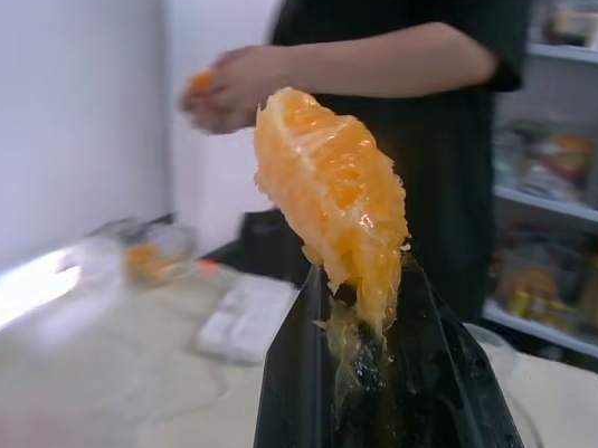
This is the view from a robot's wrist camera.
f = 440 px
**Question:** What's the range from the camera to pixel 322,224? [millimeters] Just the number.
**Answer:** 79

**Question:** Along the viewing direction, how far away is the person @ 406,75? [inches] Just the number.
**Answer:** 20

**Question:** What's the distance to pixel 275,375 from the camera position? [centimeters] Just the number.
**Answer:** 7

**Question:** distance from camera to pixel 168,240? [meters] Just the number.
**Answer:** 0.74

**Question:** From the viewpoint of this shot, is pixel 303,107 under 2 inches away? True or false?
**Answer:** false

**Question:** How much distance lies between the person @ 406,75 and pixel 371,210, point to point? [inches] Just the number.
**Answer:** 18

